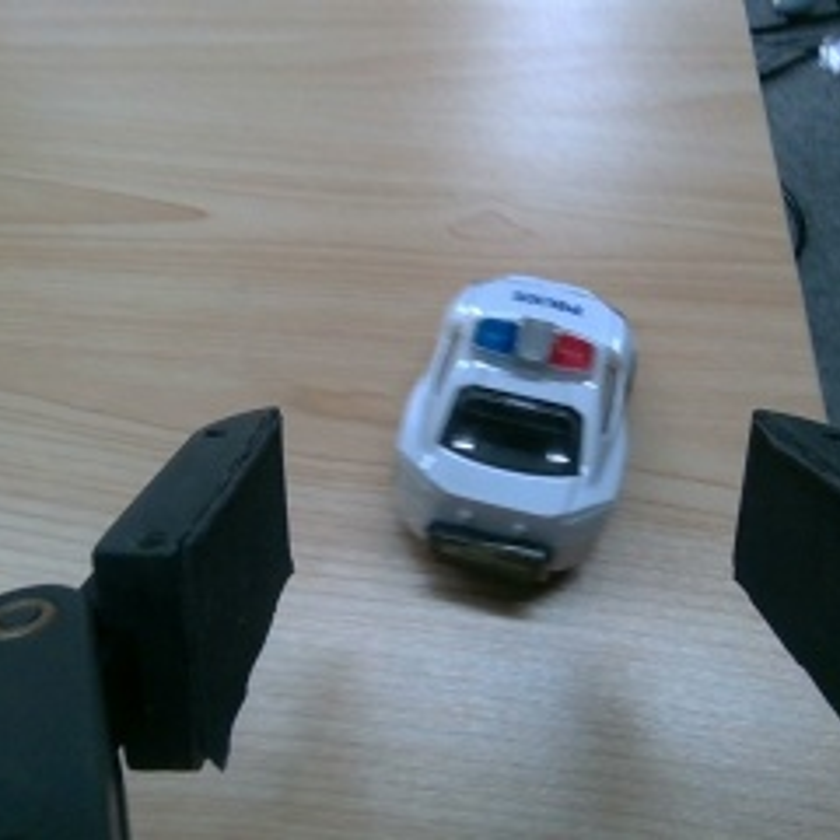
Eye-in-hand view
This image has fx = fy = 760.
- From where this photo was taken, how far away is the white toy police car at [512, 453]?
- Depth: 12.9 cm.
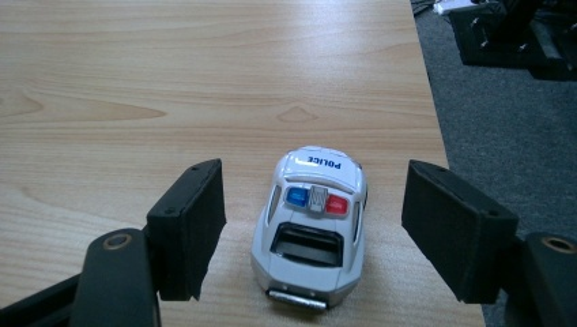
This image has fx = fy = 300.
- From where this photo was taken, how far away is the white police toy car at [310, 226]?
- Depth: 9.8 cm.
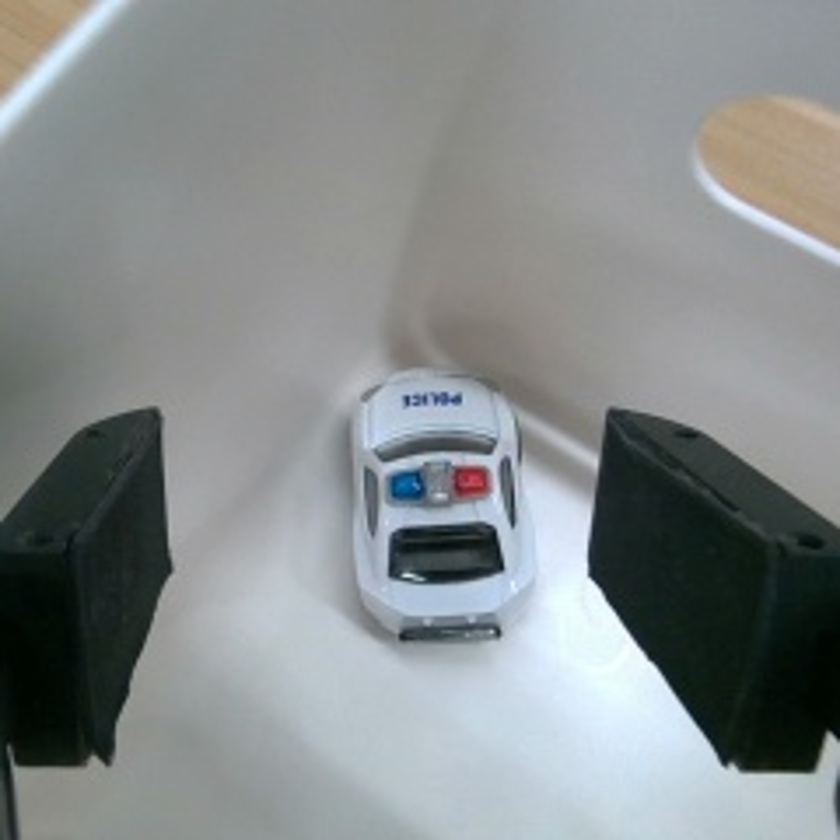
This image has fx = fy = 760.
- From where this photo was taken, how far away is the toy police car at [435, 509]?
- Depth: 16.3 cm.
